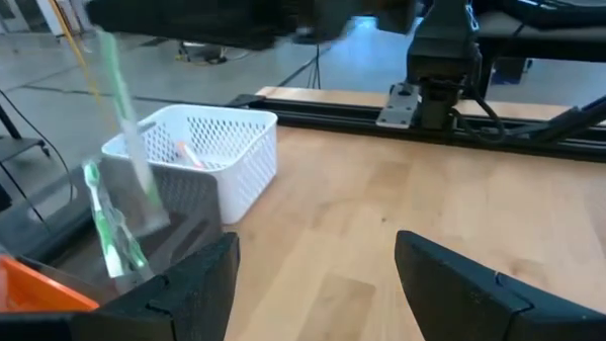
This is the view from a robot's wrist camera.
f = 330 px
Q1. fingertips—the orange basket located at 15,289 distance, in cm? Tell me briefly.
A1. roughly 34.8 cm

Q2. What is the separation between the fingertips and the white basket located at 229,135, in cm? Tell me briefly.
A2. roughly 39.8 cm

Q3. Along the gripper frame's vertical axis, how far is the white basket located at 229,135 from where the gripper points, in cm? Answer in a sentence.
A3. It's 4.0 cm down in the gripper's frame.

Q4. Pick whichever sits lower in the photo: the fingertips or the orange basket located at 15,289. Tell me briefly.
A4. In the photo, the orange basket located at 15,289 appears lower than the fingertips.

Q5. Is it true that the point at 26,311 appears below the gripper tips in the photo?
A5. Yes.

